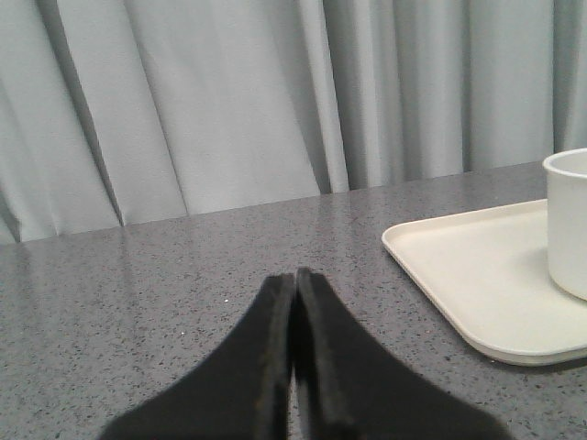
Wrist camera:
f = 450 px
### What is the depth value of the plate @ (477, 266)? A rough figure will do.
14 inches

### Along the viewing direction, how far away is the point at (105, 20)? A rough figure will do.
21 inches

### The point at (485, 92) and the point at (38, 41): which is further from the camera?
The point at (485, 92)

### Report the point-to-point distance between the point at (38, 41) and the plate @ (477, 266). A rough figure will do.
22 inches

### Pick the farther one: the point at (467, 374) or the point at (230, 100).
The point at (230, 100)

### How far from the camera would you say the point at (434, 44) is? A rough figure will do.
24 inches

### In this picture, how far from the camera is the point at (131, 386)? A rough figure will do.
11 inches

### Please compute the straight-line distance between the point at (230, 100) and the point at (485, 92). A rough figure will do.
15 inches

